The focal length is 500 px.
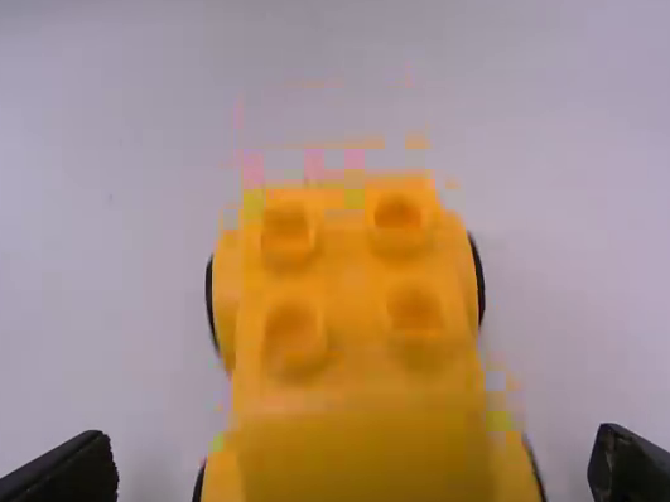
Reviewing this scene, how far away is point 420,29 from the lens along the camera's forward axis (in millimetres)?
205

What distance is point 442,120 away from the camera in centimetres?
17.3

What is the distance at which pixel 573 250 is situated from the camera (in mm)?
139

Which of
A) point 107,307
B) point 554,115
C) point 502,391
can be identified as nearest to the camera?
point 502,391

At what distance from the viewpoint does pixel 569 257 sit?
0.453 ft

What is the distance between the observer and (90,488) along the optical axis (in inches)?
3.38

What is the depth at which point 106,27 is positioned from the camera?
0.723 feet

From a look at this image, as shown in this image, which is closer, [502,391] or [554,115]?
[502,391]

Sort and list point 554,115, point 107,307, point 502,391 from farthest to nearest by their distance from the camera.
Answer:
point 554,115 → point 107,307 → point 502,391

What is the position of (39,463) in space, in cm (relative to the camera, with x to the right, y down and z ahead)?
(-4.7, 3.4, 7.7)

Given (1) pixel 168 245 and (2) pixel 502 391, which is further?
(1) pixel 168 245

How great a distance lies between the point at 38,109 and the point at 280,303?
169 mm

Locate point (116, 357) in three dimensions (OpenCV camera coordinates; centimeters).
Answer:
(-5.7, 2.8, 12.9)

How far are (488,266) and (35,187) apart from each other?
0.148 meters

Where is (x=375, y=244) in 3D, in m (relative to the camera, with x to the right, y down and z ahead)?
(0.006, -0.001, 0.076)

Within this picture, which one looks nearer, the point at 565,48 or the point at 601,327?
the point at 601,327

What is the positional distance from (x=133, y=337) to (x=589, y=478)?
0.371ft

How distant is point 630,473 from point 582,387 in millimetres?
40

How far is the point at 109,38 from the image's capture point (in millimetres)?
215

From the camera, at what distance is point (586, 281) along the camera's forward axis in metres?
0.133

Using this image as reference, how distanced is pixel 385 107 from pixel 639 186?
0.087 meters

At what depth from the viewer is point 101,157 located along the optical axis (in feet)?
0.568

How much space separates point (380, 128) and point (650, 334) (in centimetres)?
10.4
